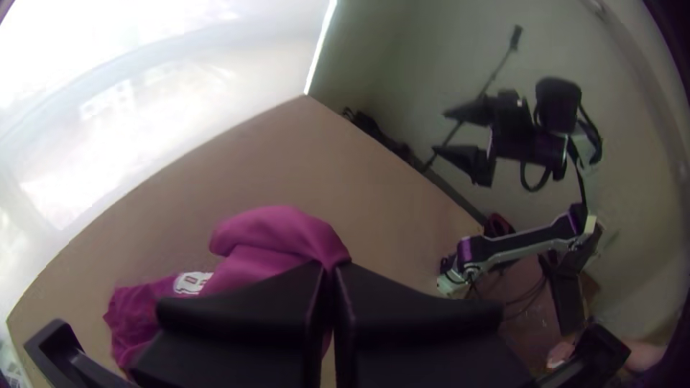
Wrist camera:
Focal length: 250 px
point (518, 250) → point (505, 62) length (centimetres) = 153.4
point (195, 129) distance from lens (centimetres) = 75.9
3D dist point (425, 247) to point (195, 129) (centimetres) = 81.6
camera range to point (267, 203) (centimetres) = 52.1
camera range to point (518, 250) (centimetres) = 36.7
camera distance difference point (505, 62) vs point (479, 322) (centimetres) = 112.1
